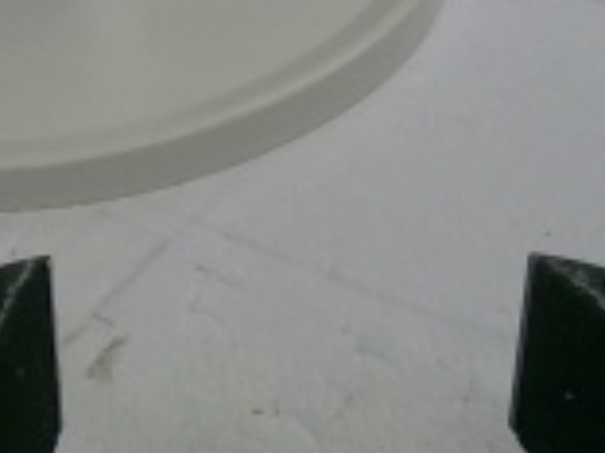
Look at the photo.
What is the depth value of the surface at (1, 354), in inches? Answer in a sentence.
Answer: The surface at (1, 354) sits 3.0 inches from the camera.
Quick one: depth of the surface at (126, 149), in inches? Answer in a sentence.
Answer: The depth of the surface at (126, 149) is 7.3 inches.
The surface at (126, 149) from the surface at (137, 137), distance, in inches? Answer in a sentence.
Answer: The distance of the surface at (126, 149) from the surface at (137, 137) is about 0.2 inches.
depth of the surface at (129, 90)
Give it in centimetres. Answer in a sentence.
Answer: From the lens, the surface at (129, 90) is about 20.2 centimetres away.
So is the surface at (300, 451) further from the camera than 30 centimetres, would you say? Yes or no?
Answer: no
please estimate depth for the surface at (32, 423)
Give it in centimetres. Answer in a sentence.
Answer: The depth of the surface at (32, 423) is 8.6 centimetres.
